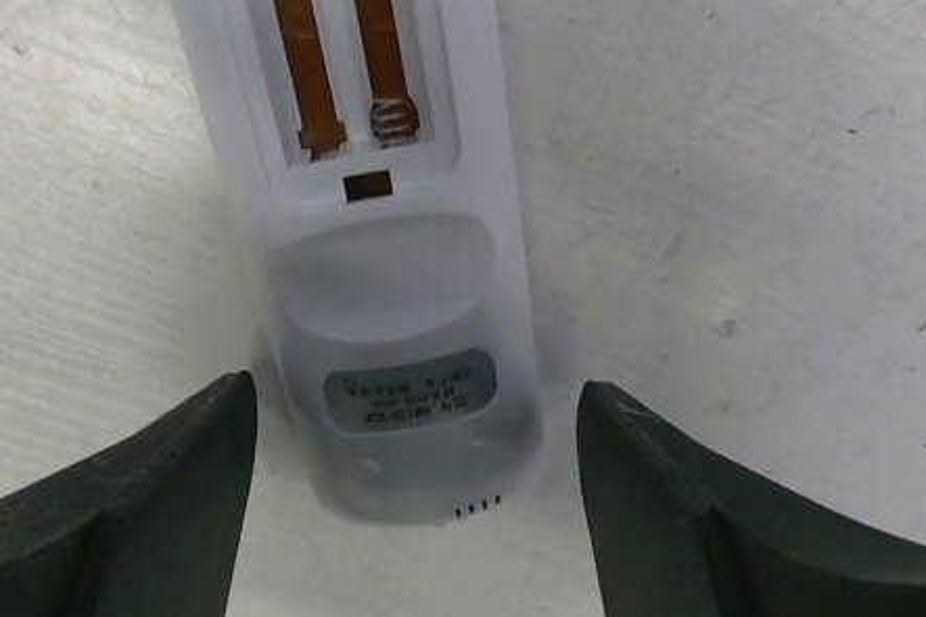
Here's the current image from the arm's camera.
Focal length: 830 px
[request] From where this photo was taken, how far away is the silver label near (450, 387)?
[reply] around 13.2cm
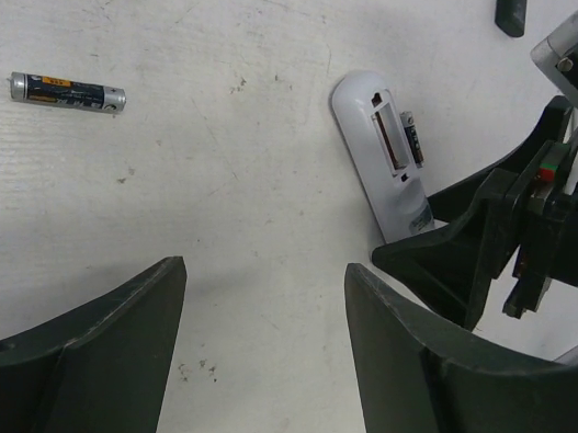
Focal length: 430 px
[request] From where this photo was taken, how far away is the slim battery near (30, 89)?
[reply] around 16.3cm
